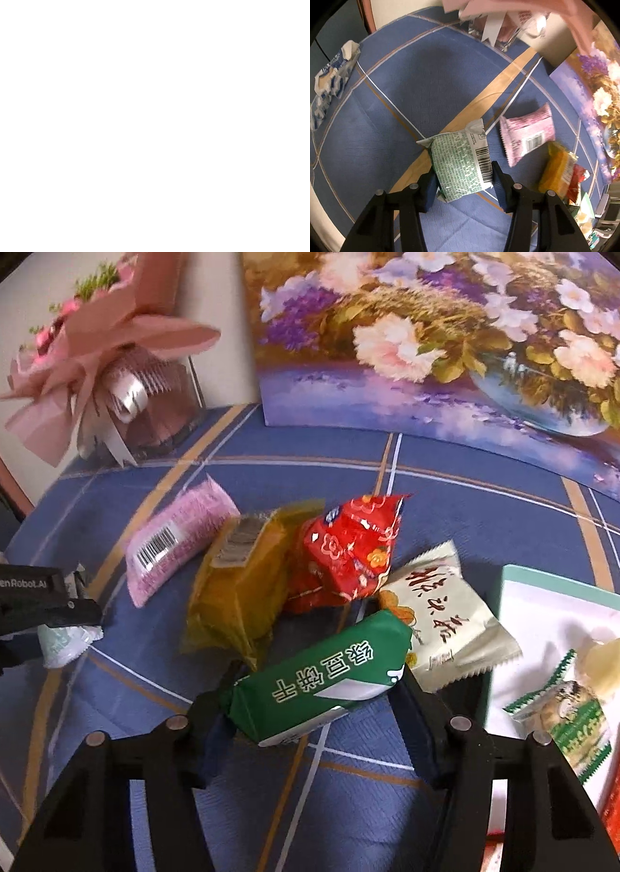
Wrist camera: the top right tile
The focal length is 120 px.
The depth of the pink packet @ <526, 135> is 5 inches.
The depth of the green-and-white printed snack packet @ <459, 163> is 4 inches.
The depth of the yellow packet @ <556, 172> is 5 inches.
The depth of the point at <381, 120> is 5 inches.
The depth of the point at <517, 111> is 7 inches.
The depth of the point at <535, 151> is 6 inches.
